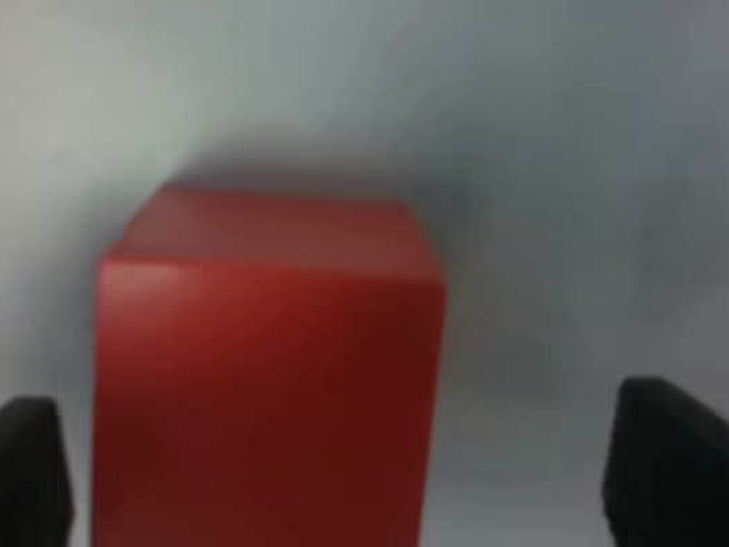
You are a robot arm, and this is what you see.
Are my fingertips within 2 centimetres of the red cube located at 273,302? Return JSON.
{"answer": false}
